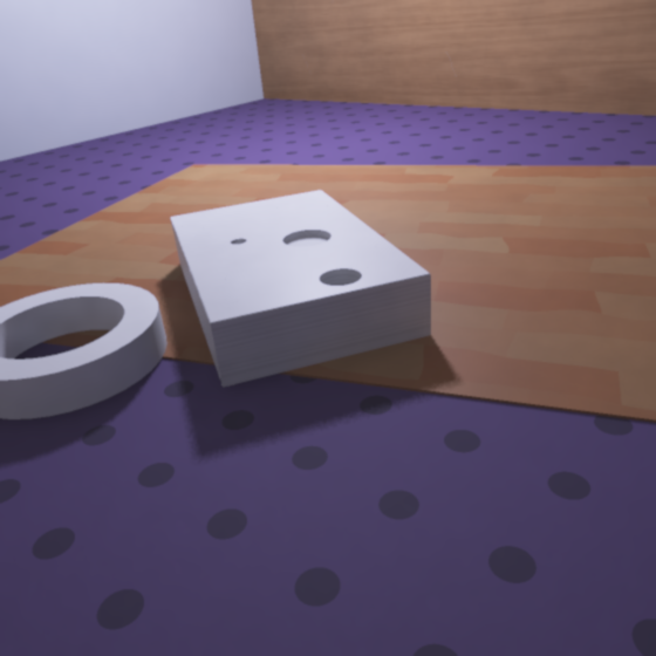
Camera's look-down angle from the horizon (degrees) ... 28
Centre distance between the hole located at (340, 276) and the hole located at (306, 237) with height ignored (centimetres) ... 7
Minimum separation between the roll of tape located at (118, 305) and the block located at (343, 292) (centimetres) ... 2
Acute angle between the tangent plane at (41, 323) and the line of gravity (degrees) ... 0
